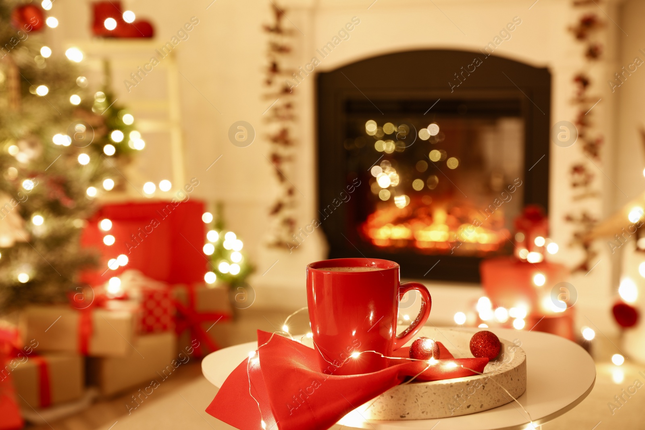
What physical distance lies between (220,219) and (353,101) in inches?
36.9

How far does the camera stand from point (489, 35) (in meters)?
2.59

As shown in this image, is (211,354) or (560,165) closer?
(211,354)

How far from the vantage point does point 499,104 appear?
8.79ft

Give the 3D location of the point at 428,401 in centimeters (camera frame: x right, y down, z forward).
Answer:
(10, 17, 51)

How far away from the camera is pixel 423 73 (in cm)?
272

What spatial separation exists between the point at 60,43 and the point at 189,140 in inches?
35.5

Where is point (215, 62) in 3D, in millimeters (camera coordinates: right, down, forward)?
(-577, -826, 3084)

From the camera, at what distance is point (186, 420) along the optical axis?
1627 millimetres

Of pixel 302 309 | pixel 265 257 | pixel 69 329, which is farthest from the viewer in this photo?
pixel 265 257

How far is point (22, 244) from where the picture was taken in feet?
6.10

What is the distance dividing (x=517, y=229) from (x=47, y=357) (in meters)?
1.58

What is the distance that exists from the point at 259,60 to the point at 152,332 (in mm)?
1589

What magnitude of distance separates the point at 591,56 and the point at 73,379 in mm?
2342

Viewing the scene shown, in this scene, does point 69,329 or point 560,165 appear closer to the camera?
point 69,329

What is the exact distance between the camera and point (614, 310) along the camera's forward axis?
200cm

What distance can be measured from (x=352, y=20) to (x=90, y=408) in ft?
6.70

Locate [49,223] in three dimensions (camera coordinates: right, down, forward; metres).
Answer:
(-0.91, 0.03, 1.90)

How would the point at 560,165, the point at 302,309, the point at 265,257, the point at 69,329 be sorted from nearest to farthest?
the point at 302,309
the point at 69,329
the point at 560,165
the point at 265,257

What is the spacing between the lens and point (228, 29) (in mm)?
3033

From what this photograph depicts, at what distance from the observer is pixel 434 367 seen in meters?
0.55

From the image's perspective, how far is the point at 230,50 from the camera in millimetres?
3039
